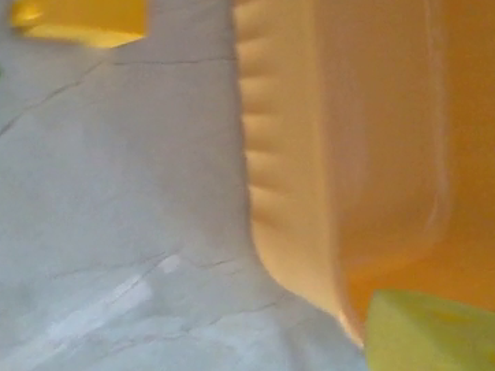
- Should the hand be moved left or right to match up with the yellow-orange tub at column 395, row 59?
- Right
- Please report the distance between the lens and the yellow-orange tub. No need to be exact.
- Approx. 294 mm
